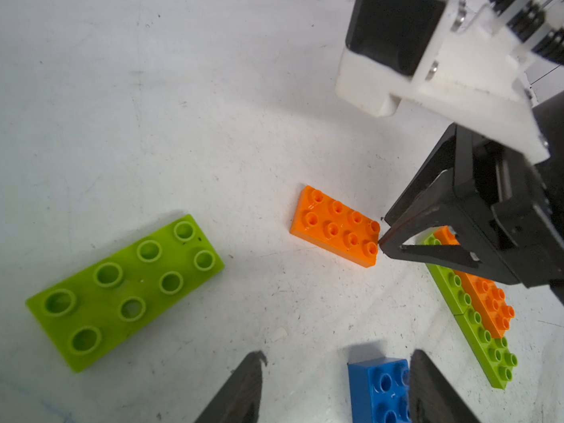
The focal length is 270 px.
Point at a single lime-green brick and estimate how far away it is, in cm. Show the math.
Position in the image: (123, 292)
Edges: (107, 257), (151, 321)
Apparent size = √((151 − 107)² + (321 − 257)²) = 78 px
Real size ≈ 3.0 cm
Distance from the camera = focal length × real size / apparent size = 270 × 3.0 / 78 = 10.4 cm
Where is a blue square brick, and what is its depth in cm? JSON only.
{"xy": [379, 395], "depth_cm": 14.6}
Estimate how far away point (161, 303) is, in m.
0.12
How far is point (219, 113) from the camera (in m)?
0.17
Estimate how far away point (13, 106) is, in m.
0.12
